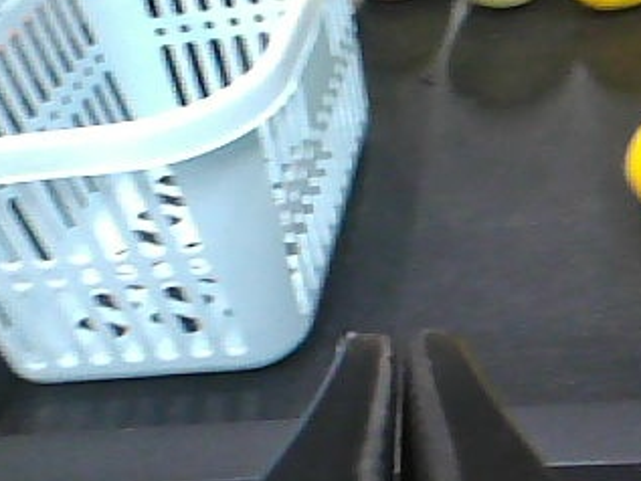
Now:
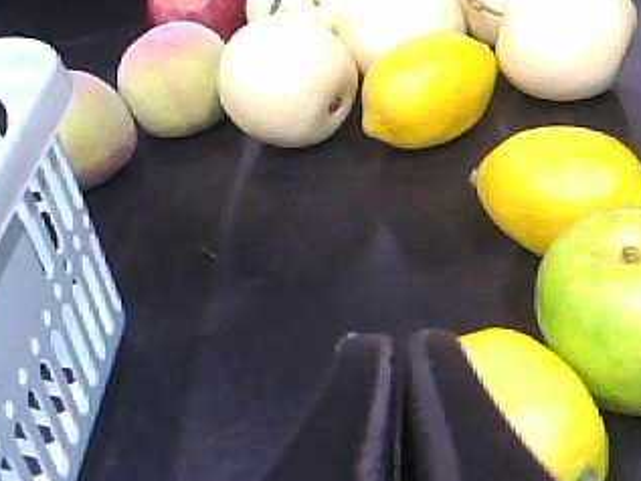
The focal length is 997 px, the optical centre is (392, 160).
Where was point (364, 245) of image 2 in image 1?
[564, 76]
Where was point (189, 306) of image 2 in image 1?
[416, 114]
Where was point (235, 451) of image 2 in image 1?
[464, 206]
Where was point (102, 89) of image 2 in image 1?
out of view
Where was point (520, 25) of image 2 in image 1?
out of view
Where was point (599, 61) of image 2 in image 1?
out of view
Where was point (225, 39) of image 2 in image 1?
out of view
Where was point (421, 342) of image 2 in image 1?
on the gripper
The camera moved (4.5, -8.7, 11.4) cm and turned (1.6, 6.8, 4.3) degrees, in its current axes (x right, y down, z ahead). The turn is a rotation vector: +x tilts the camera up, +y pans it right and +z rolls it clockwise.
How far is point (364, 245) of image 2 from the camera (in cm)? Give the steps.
Match in image 1: (564, 76)
Lens distortion: small
Corrected for the turn = (564, 76) rotated by (-1.6, -6.8, -4.3) degrees = (438, 97)
Shift in y = 97 - 245 = -148 px
Pixels from centre = 97 - 160 = -63 px
Depth = (focal length * move down - pixels from centre * move ahead) / shift = (997 * (-8.7) - (-63) * 11.4) / (-148) = (-8673.9 - (-718.2)) / (-148) = -7955.7 / (-148) = 53.8 cm
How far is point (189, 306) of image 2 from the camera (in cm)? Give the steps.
Match in image 1: (416, 114)
Lens distortion: small
Corrected for the turn = (416, 114) rotated by (-1.6, -6.8, -4.3) degrees = (295, 145)
Shift in y = 145 - 306 = -161 px
Pixels from centre = 145 - 160 = -15 px
Depth = (focal length * move down - pixels from centre * move ahead) / shift = (997 * (-8.7) - (-15) * 11.4) / (-161) = (-8673.9 - (-171)) / (-161) = -8502.9 / (-161) = 52.8 cm
